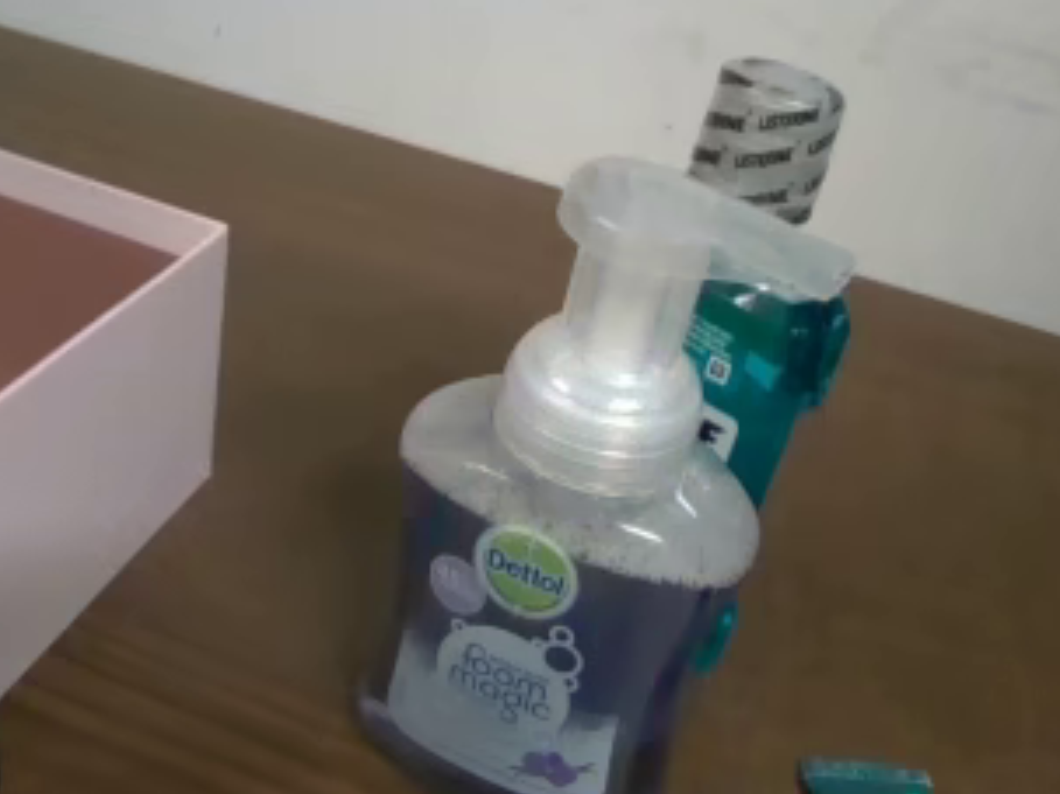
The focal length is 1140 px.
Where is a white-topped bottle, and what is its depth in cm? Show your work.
Position in the image: (585, 529)
Edge pixels: (406, 425), (751, 559)
Span in the image = √((751 − 406)² + (559 − 425)²) = 370 px
True span ≈ 8.0 cm
Depth = focal length × true span ÷ span in the image = 1140 × 8.0 ÷ 370 = 24.6 cm
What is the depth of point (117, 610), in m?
0.314
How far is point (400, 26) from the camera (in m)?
0.623
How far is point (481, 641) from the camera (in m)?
0.252
